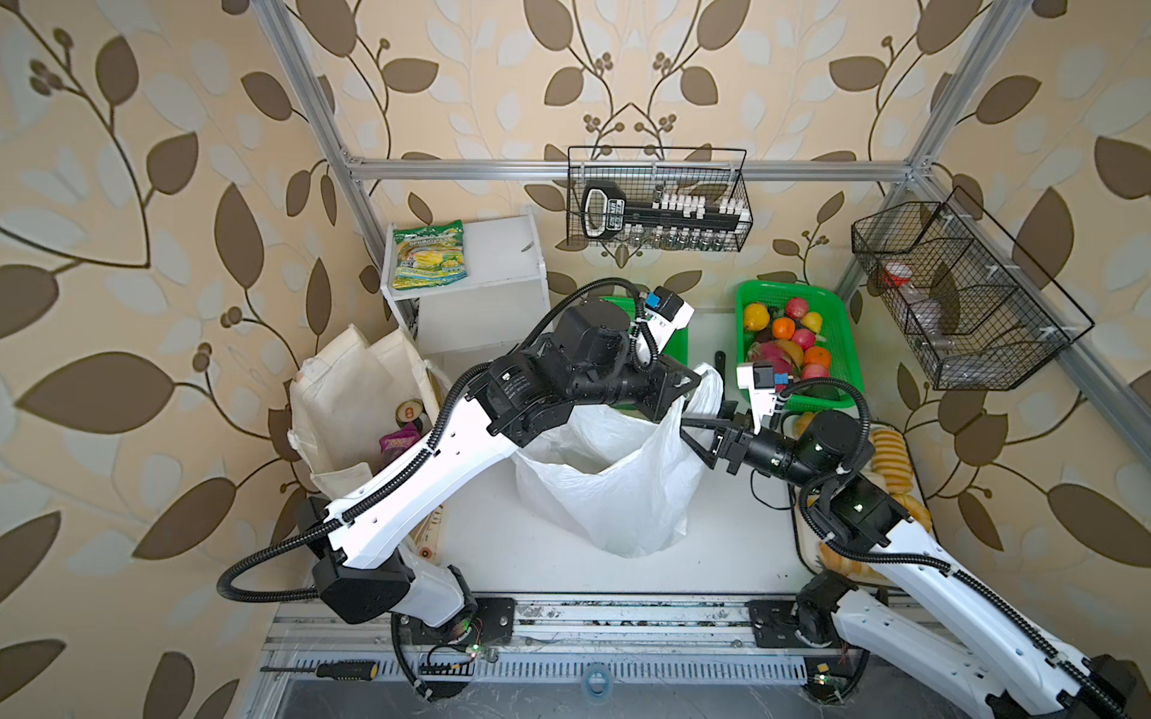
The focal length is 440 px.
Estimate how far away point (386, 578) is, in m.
0.430
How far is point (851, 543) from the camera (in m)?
0.514
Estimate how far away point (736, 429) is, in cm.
54.9
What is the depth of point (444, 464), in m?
0.406
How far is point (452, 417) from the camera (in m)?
0.427
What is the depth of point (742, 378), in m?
0.577
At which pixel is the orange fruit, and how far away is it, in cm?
(783, 328), 110.6 cm
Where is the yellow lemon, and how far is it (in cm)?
(756, 316), 109.6 cm
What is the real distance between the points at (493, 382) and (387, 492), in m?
0.134
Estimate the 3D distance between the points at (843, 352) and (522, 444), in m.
0.887
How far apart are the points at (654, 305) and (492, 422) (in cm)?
22.4
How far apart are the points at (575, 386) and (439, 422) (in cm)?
13.9
